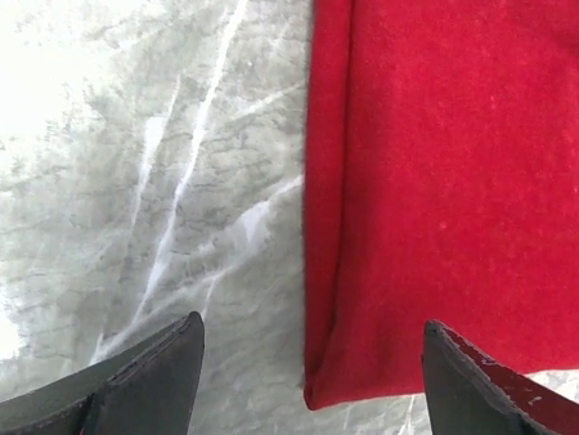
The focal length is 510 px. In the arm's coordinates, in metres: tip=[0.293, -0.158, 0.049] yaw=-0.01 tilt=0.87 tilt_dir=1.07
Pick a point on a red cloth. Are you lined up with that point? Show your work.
Red cloth: at (517, 115)
Spot straight below the gripper: (263, 304)
Offset right in the picture ~ 0.101 m
Offset up in the picture ~ 0.072 m
Picture right, in the arm's axes = (cos(yaw), sin(yaw)) = (cos(-0.01), sin(-0.01)) = (1.000, -0.010)
Picture up, in the arm's axes = (-sin(yaw), cos(yaw)) = (0.010, 1.000)
Move = offset right * picture right + offset up * picture up = 0.101 * (1.000, -0.010) + 0.072 * (0.010, 1.000) = (0.102, 0.071) m
New position = tip + move = (0.293, -0.158) + (0.102, 0.071) = (0.395, -0.087) m
Length of the move = sqrt(0.102**2 + 0.071**2) = 0.124 m
Lined up (within 0.02 m)? 0.124 >= 0.02, so no
